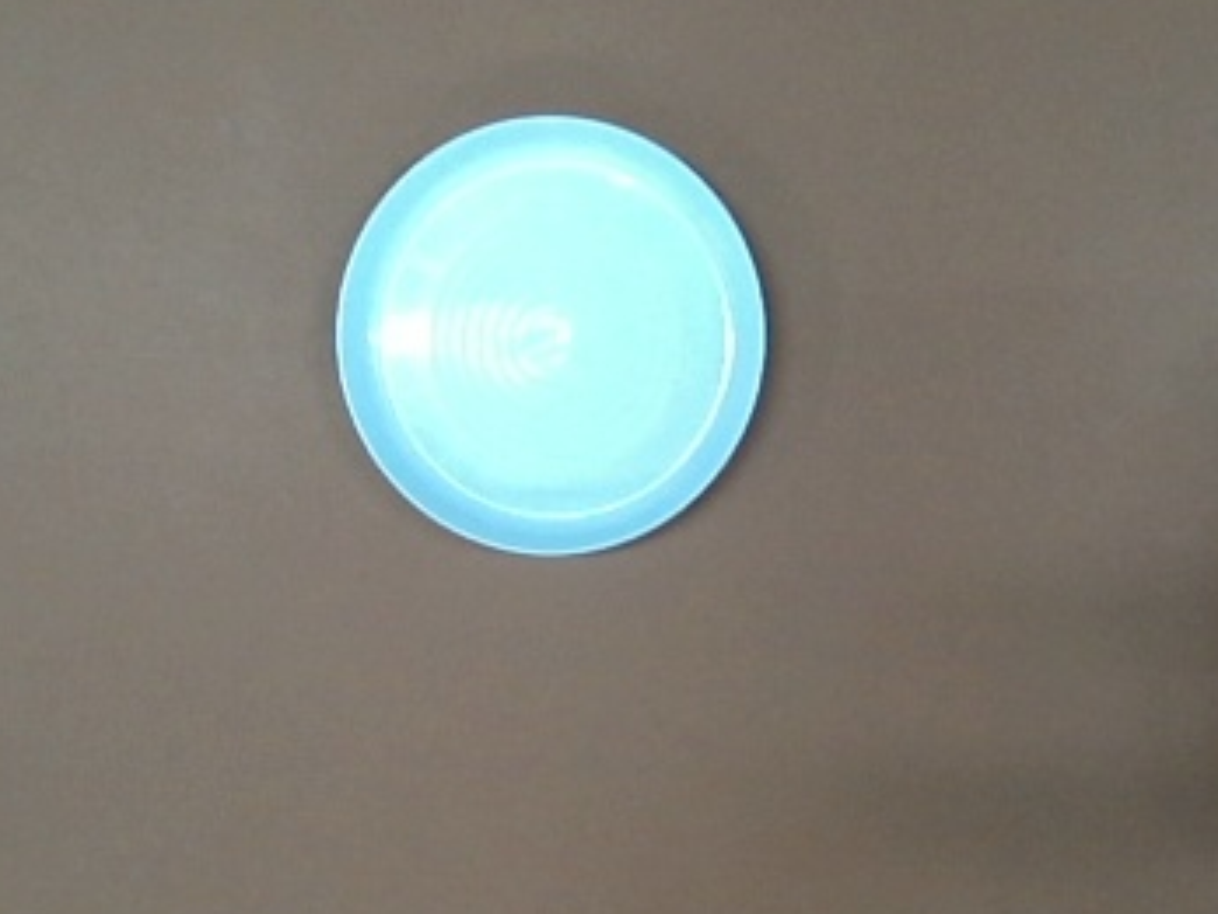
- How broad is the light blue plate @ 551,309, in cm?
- About 18.6 centimeters across.
